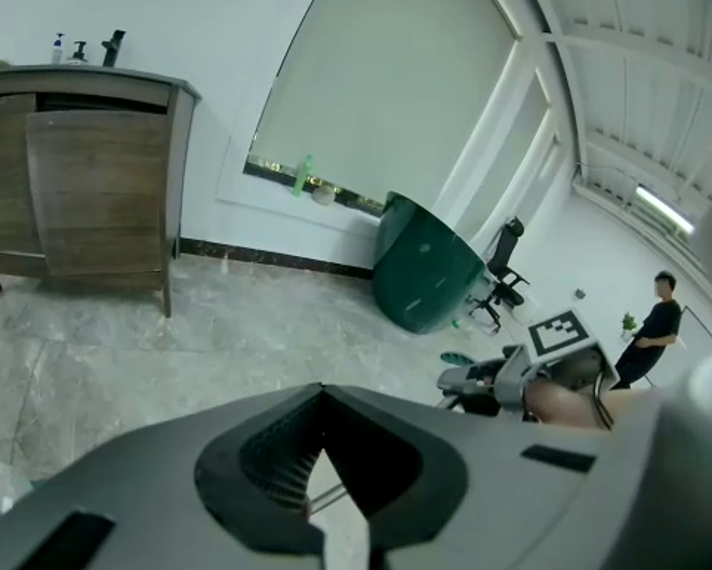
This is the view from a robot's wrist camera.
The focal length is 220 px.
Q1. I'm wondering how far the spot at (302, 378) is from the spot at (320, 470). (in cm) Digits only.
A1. 32.8

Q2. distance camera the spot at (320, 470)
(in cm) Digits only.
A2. 55.5

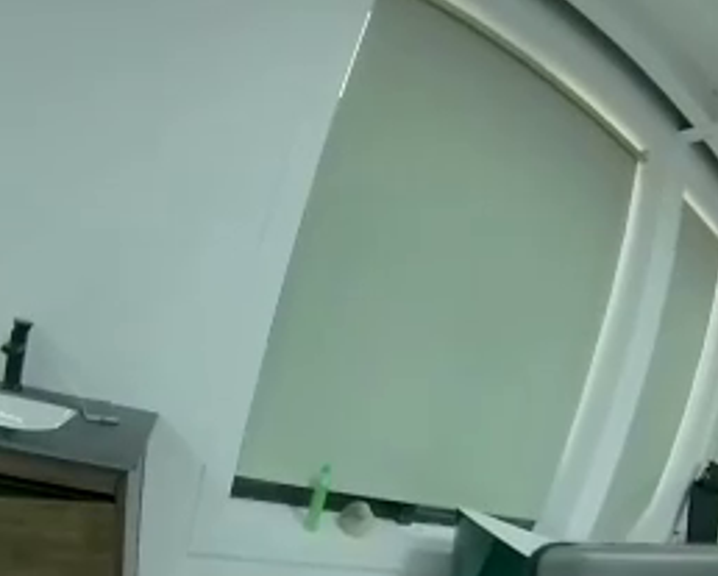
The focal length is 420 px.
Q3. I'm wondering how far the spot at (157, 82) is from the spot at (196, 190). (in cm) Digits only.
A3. 35.3

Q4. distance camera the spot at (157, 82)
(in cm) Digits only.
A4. 118.1

